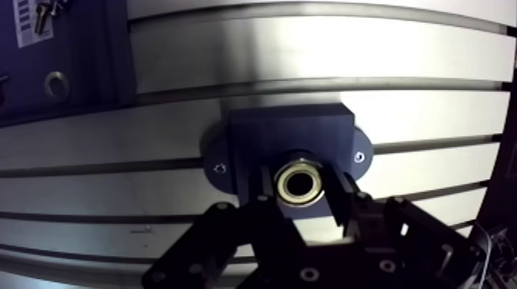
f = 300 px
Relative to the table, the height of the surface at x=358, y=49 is 0 millimeters.
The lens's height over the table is 184 millimeters.
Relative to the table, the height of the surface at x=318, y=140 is 23 millimeters.
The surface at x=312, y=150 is 23 millimeters above the table.
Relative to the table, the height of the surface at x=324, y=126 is 23 millimeters.
